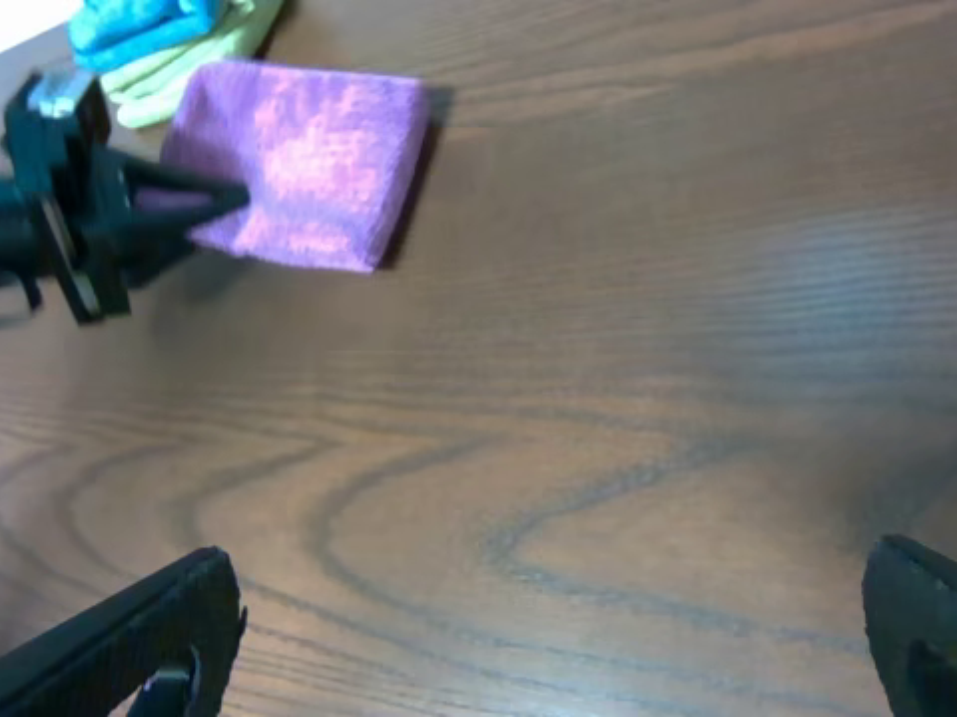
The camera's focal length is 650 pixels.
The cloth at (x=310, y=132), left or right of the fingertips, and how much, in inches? 5.1 in to the left.
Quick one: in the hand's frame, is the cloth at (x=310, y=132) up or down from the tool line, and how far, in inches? 1.4 in up.
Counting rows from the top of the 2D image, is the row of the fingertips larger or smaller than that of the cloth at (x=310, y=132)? Larger.
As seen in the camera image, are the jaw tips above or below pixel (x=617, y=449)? Below.
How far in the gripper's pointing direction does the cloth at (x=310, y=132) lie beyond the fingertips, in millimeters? 307 mm.
